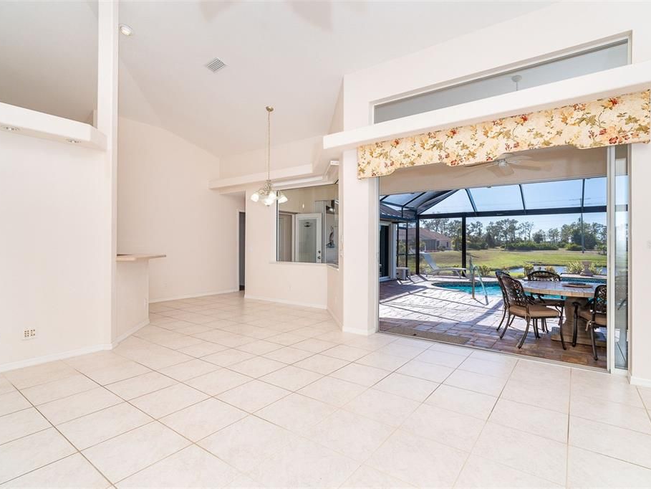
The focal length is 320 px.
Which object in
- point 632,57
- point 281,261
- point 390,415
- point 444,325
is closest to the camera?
point 390,415

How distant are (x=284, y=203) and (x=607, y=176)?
206 inches

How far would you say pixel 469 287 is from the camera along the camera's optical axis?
6.65 meters

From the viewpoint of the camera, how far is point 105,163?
3.63 meters

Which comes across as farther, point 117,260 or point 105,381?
point 117,260

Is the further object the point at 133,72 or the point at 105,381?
the point at 133,72

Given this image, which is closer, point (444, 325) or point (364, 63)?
point (364, 63)

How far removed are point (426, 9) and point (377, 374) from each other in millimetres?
3605

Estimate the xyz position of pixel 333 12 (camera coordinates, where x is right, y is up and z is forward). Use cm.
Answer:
(8, 249, 347)

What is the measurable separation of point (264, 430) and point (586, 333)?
14.6 feet

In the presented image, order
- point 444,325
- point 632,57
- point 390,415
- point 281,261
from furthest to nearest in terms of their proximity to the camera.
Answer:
1. point 281,261
2. point 444,325
3. point 632,57
4. point 390,415

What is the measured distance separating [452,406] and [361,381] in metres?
0.76

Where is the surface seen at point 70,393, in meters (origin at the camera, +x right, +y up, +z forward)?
(-2.04, -1.19, 2.56)

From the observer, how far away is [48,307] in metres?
3.31

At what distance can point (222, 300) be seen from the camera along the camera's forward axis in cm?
691

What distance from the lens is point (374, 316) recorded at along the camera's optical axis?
4372 millimetres

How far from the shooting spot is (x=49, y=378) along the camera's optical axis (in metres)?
2.84

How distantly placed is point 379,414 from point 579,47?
3642 mm

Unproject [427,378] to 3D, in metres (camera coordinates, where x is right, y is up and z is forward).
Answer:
(0.91, -1.20, 2.90)

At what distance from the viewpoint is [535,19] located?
3.11 m

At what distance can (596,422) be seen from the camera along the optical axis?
217 cm

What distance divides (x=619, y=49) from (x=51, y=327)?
19.9 feet

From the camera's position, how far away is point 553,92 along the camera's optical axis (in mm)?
2841
